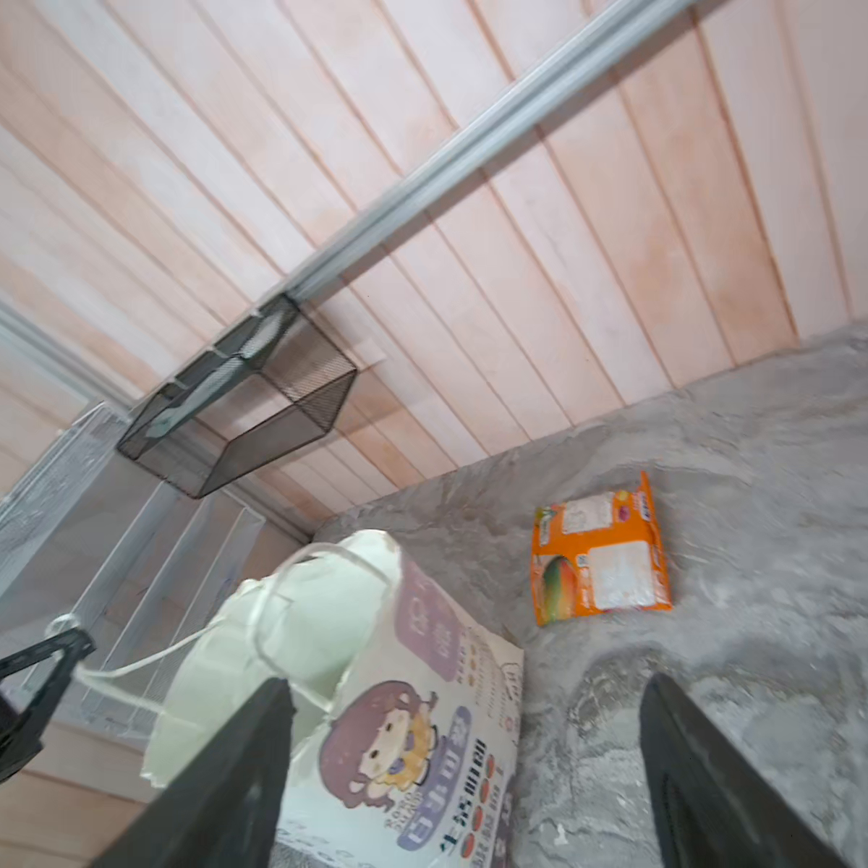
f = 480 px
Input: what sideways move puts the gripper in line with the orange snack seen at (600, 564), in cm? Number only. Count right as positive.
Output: 13.2
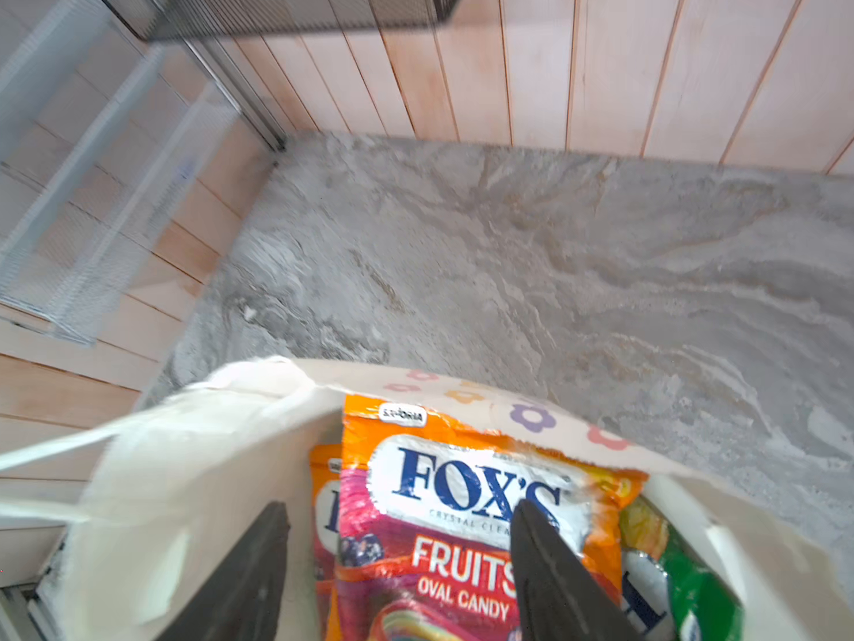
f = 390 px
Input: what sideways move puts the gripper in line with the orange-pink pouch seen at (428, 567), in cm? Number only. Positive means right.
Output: 1.0
